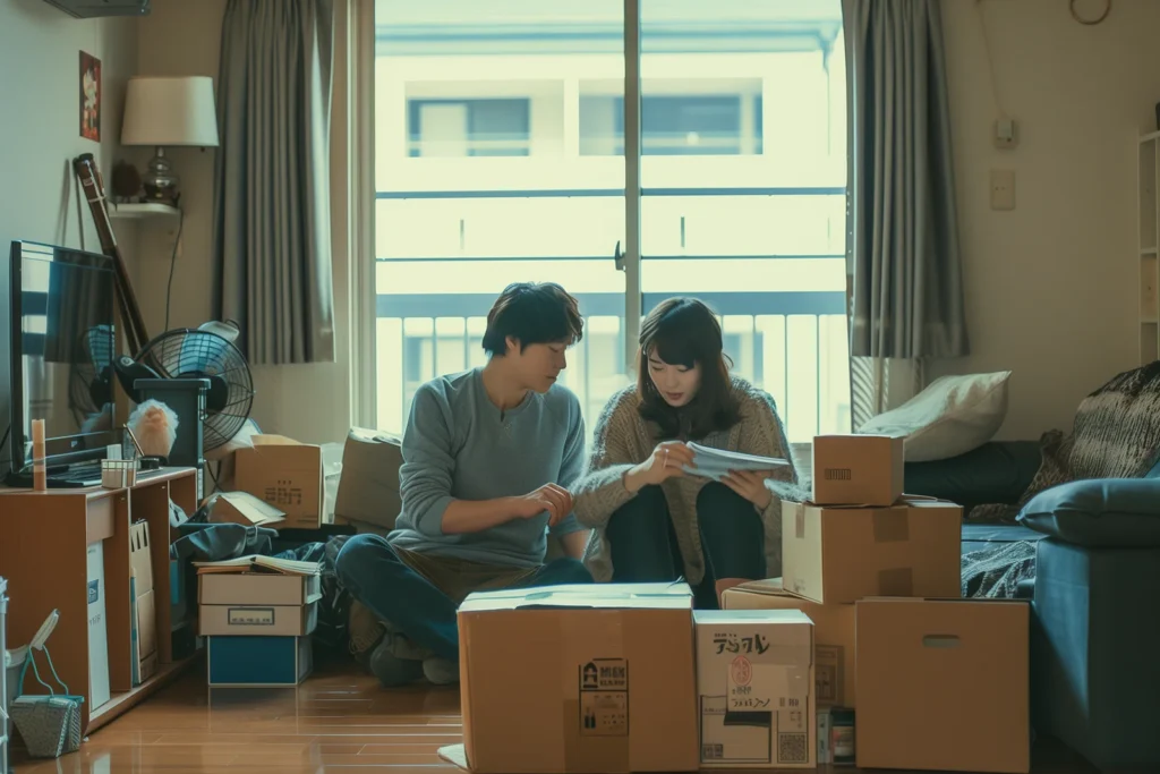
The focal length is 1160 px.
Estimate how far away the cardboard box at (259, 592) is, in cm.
286.1
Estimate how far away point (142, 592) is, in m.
2.820
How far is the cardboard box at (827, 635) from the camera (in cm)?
225.4
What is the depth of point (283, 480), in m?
3.469
